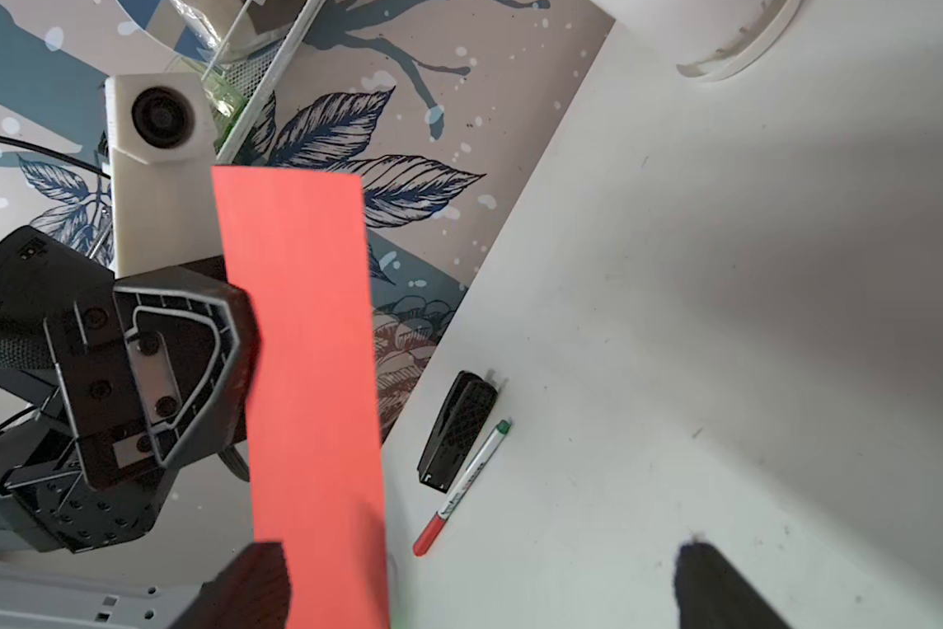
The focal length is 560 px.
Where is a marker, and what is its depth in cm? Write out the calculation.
Location: (496, 438)
Opposite edges: (415, 555), (506, 420)
Size in pixels = √((506 - 415)² + (555 - 420)²) = 163 px
True size ≈ 14.7 cm
Depth = focal length × true size / size in pixels = 560 × 14.7 / 163 = 50.5 cm
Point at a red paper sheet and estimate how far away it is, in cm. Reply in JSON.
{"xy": [293, 228], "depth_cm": 12.7}
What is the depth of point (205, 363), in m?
0.174
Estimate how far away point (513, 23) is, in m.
0.773
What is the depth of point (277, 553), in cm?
9.5
